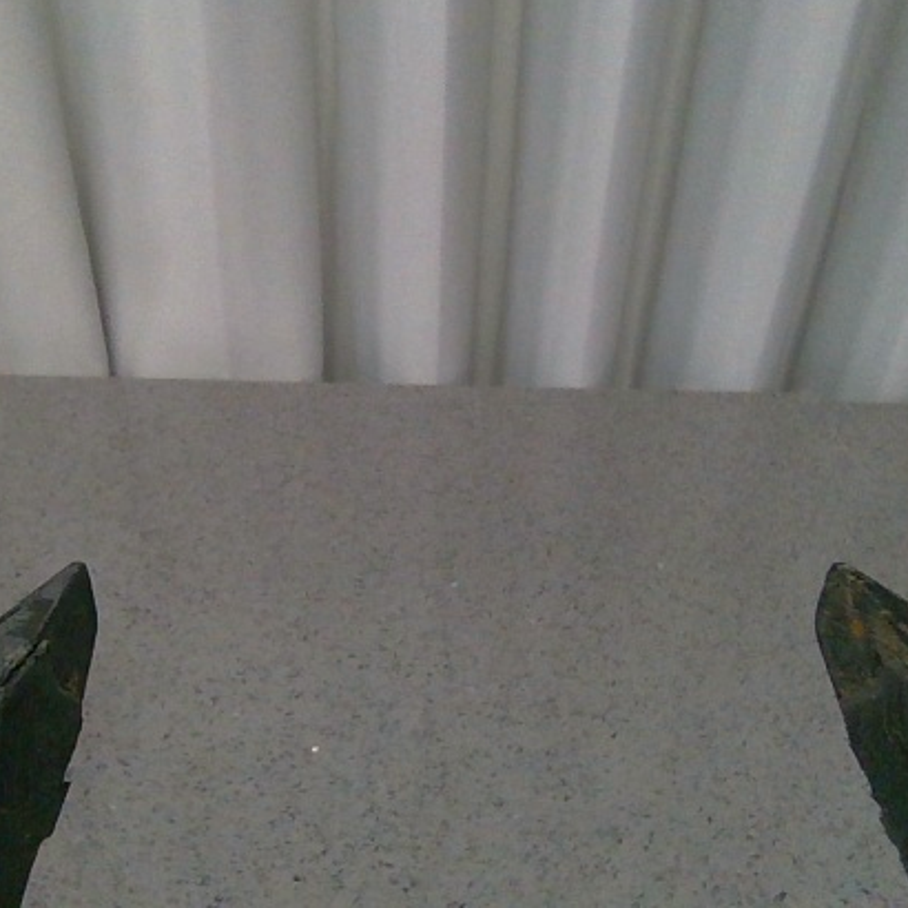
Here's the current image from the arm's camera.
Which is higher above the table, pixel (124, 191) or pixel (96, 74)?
Pixel (96, 74)
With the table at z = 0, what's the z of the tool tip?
28.8 cm
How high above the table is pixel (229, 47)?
26.1 cm
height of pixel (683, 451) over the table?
0.0 cm
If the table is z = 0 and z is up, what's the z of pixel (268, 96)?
22.7 cm
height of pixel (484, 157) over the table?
17.6 cm
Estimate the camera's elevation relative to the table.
35.7 cm
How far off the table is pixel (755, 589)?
0.0 cm
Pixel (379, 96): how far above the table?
22.4 cm
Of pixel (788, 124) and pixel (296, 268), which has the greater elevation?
Pixel (788, 124)
